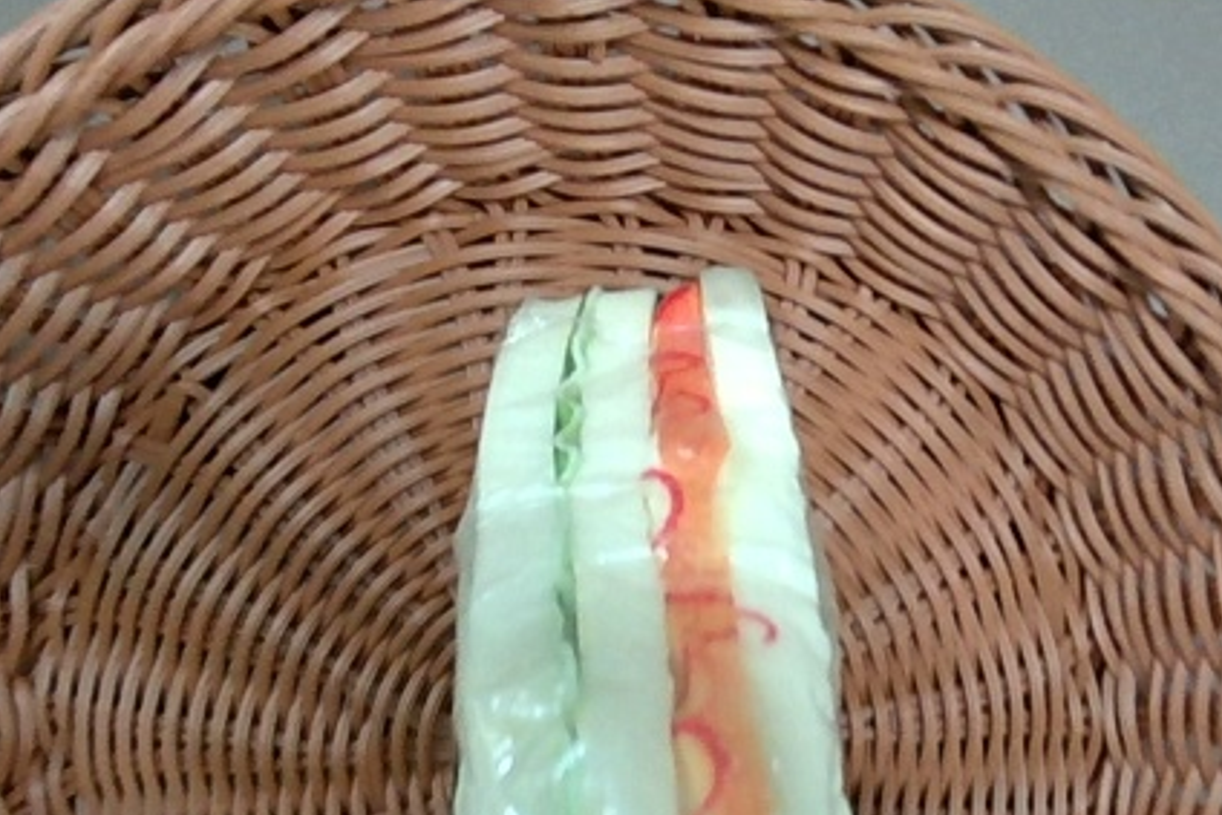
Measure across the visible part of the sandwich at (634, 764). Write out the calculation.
True size ≈ 4.7 cm
Edges: (461, 779), (840, 748)
Size in the image = √((840 − 461)² + (779 − 748)²) = 380 px
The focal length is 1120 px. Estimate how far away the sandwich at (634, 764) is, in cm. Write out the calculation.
Distance = focal length × true size ÷ size in the image = 1120 × 4.7 ÷ 380 = 13.9 cm
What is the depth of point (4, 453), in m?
0.207
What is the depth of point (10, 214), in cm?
18.0
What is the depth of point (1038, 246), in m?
0.193
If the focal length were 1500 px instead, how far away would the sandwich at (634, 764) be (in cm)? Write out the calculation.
Distance = focal length × true size ÷ size in the image = 1500 × 4.7 ÷ 380 = 18.6 cm
